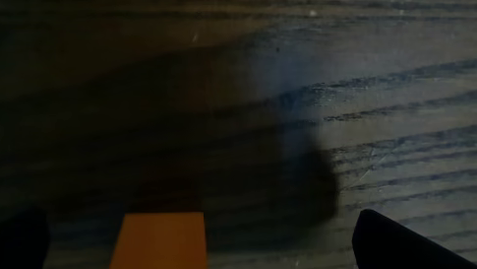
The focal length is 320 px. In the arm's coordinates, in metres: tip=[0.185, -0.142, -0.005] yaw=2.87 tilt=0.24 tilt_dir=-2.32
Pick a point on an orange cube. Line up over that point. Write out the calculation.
Orange cube: pixel (160, 250)
Where the gripper would land: (197, 229)
Gap right in the image: about -0.010 m
Gap up in the image: about 0.000 m
Image right, in the arm's axes = (cos(yaw), sin(yaw)) = (cos(2.87), sin(2.87)) = (-0.963, 0.268)
Image up, in the arm's axes = (-sin(yaw), cos(yaw)) = (-0.268, -0.963)
Move = gap right * image right + gap up * image up = -0.010 * (-0.963, 0.268) + 0.000 * (-0.268, -0.963) = (0.010, -0.003) m
Goal = tip + move = (0.185, -0.142) + (0.010, -0.003) = (0.195, -0.145) m
Distance to move = sqrt(0.010^2 + (-0.003)^2) = 0.010 m
Lined up before the move (within 0.02 m)? 0.010 < 0.02, so yes
